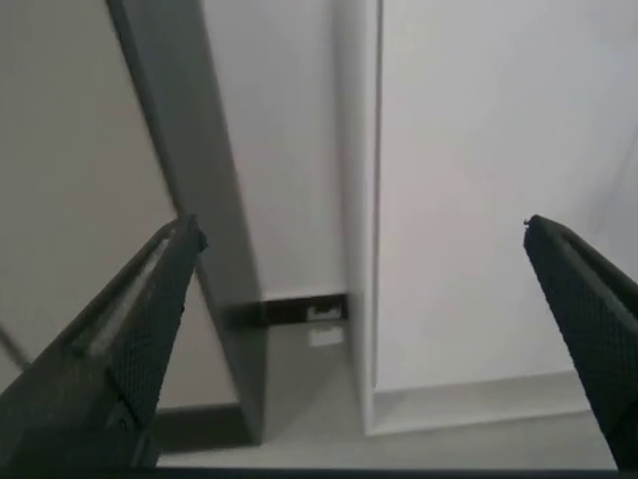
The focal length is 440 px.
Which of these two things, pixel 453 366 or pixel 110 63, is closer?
pixel 110 63

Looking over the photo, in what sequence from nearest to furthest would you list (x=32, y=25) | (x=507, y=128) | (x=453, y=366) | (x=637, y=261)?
(x=32, y=25) → (x=507, y=128) → (x=637, y=261) → (x=453, y=366)

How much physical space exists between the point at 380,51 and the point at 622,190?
0.927 ft

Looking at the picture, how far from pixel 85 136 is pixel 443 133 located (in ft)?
0.949

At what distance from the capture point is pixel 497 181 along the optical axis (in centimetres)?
39.6

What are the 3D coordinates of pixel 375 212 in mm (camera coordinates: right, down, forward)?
(54, -26, 412)

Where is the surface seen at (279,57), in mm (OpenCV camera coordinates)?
(-50, -232, 559)

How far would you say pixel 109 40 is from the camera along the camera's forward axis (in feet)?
1.006

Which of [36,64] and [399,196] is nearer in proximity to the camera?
[36,64]

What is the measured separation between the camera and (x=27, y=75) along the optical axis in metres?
0.317

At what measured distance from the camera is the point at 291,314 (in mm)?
852

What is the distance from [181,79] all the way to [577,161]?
0.374 metres

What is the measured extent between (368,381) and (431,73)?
16.15 inches

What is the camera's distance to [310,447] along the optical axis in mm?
668

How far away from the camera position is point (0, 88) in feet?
1.052

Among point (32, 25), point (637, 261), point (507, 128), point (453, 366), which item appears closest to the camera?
point (32, 25)

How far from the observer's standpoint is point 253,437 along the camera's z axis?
2.115 feet

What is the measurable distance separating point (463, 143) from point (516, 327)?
0.287 metres

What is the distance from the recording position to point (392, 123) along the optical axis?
1.162ft

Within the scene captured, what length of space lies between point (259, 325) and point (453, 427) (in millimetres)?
362

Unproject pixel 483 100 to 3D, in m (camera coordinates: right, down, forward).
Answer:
(0.132, -0.112, 0.346)

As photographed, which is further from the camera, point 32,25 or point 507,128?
point 507,128

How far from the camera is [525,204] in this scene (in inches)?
16.32
